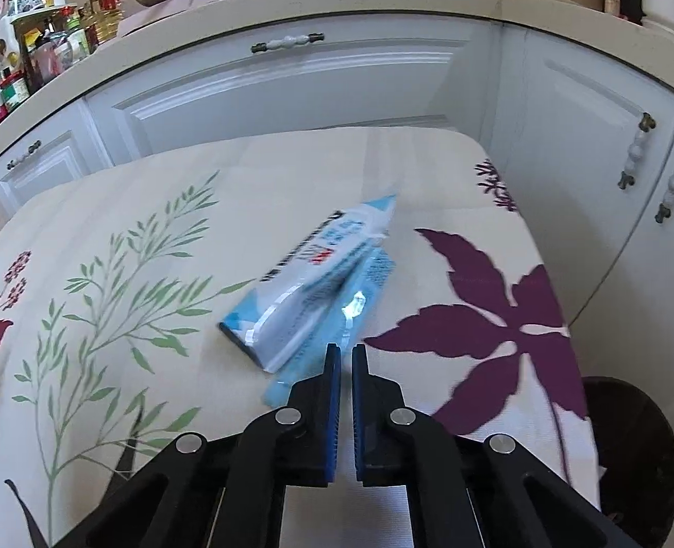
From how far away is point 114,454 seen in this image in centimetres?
10.9

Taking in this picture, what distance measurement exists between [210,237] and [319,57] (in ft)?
1.40

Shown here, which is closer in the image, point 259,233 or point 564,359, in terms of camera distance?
point 564,359

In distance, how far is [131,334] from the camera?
0.16 metres

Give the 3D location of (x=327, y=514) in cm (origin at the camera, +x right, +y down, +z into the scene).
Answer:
(-0.4, 8.9, 9.3)

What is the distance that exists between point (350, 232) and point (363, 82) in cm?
47.3

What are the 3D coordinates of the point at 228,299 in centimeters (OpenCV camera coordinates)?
(-5.9, 1.4, 16.8)

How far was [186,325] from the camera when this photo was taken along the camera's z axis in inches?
6.23

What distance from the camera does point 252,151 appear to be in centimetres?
29.0

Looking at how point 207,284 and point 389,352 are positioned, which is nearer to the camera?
point 389,352

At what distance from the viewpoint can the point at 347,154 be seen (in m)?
0.26

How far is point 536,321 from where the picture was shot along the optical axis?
0.14 m

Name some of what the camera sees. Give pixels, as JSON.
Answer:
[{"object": "dark round bin", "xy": [629, 459]}]

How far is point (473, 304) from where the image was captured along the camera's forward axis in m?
0.15

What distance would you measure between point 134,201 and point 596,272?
65.2 cm

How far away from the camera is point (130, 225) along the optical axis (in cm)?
23.4

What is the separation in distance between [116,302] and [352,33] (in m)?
0.52

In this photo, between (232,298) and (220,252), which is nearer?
(232,298)
